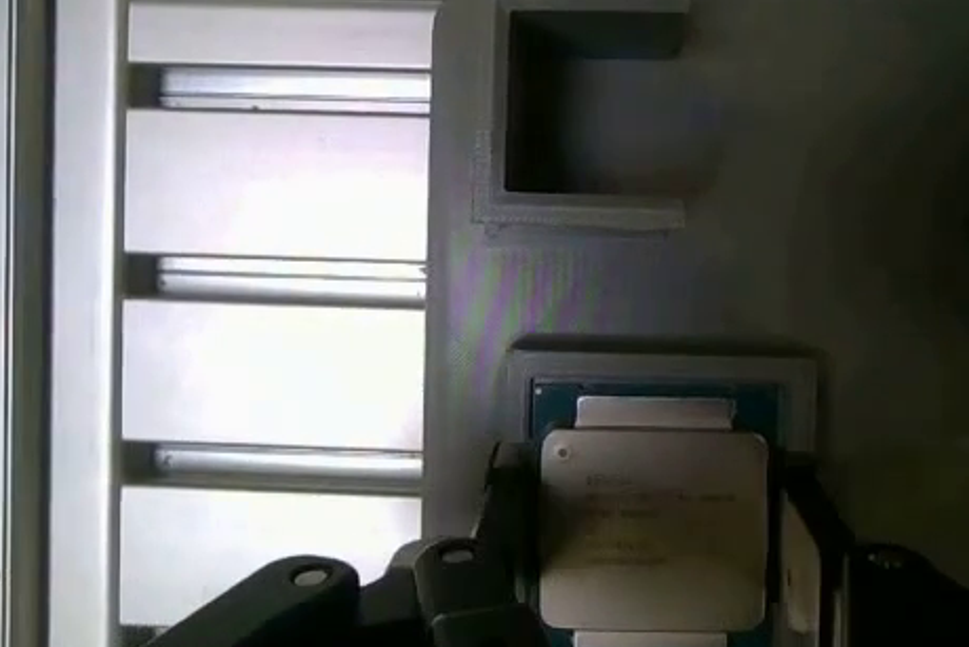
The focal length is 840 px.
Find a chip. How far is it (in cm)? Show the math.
Position in the image: (656, 523)
Edges: (542, 529), (768, 534)
Apparent size = sqrt((768 - 542)^2 + (534 - 529)^2) = 226 px
True size ≈ 4.2 cm
Distance = focal length * true size / apparent size = 840 * 4.2 / 226 = 15.6 cm
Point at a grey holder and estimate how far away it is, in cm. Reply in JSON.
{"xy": [904, 188], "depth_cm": 16.4}
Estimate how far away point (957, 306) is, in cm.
16.4
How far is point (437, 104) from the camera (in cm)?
16.6
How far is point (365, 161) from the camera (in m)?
0.171
